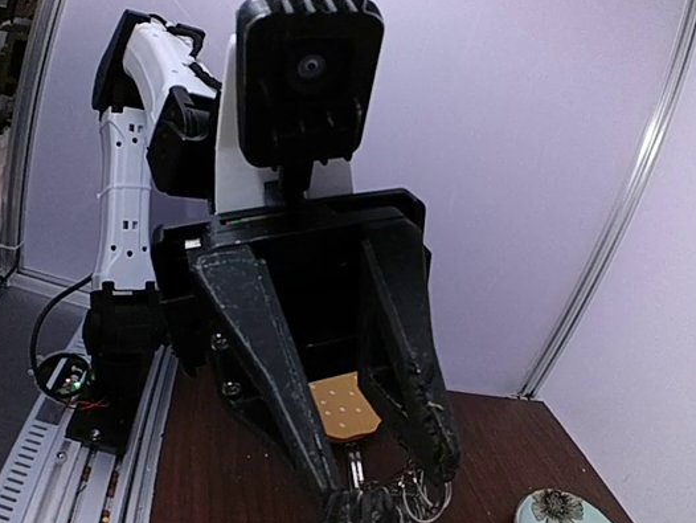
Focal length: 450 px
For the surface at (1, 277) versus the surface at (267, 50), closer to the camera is the surface at (267, 50).
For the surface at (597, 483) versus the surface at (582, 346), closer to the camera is the surface at (597, 483).
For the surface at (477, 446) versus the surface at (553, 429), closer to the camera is the surface at (477, 446).
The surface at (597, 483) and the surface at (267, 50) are 31.7 inches apart.
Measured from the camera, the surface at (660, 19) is 24.6 inches away.
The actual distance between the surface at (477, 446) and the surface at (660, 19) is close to 33.3 inches.
